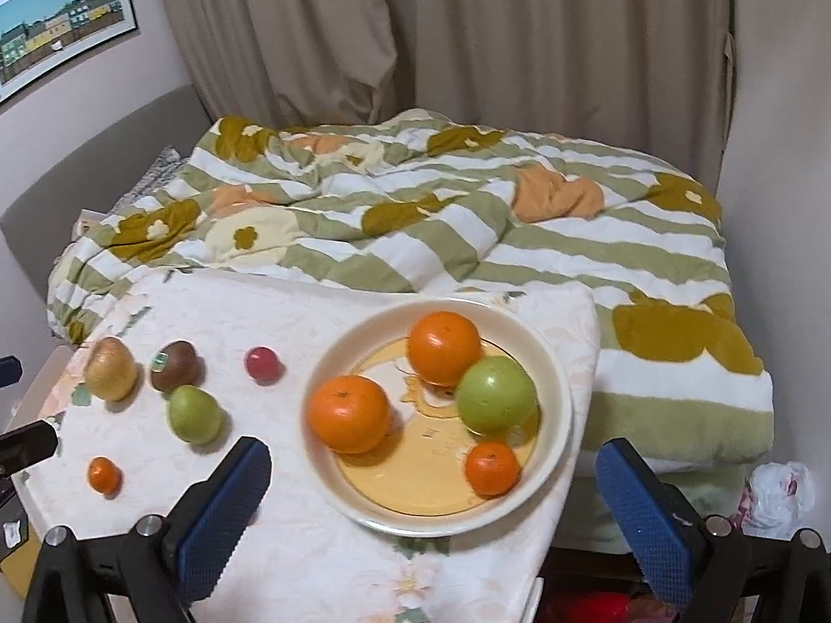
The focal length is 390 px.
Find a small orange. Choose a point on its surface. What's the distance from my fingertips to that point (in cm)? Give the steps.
Where the fingertips would meet: at (434, 439), depth: about 12.9 cm
Small orange: at (492, 468), depth: about 22.7 cm
Ahead = object depth - fingertip depth = 22.7 - 12.9 = 9.8 cm
Right of the fingertips: about 3.6 cm
Down from the fingertips: about 4.8 cm
Distance = sqrt(ahead^2 + right^2 + down^2) = sqrt(9.8^2 + 3.6^2 + 4.8^2) = 11.5 cm
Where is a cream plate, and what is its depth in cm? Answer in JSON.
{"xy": [557, 401], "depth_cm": 25.9}
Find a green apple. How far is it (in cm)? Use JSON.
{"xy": [497, 396], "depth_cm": 24.2}
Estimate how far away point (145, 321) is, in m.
0.428
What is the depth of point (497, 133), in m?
1.105
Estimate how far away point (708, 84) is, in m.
0.767
